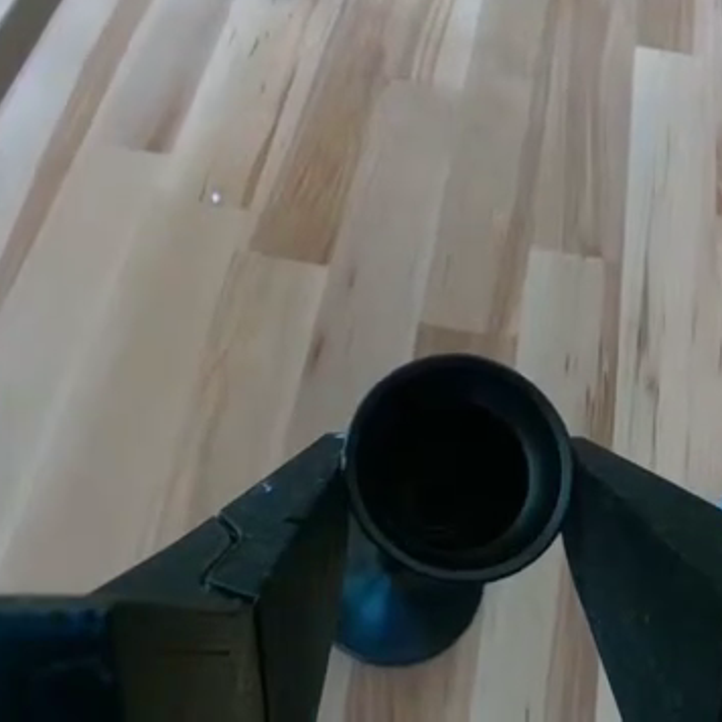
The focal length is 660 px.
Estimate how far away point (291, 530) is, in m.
0.072
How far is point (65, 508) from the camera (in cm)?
25.1
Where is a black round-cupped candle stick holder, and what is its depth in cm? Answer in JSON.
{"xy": [457, 455], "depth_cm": 11.0}
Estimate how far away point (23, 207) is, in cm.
30.3
